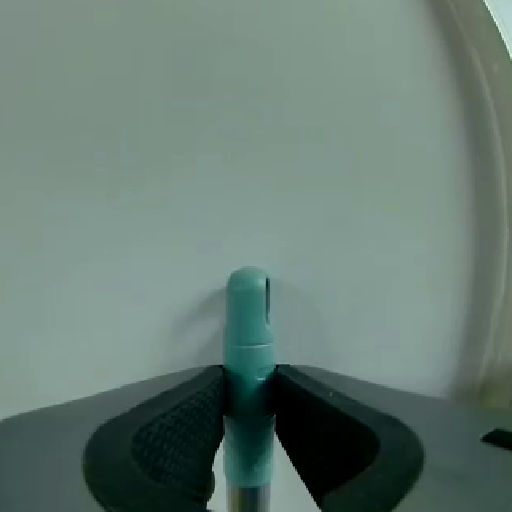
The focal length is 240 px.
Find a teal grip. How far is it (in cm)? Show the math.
Location: (249, 356)
Opposite edges: (226, 377), (268, 378)
Size in the image = sqrt((268 - 226)^2 + (378 - 377)^2) = 42 px
True size ≈ 1.7 cm
Depth = focal length * true size / size in the image = 240 * 1.7 / 42 = 9.7 cm
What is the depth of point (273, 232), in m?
0.12
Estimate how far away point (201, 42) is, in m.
0.11
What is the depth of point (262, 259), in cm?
11.9
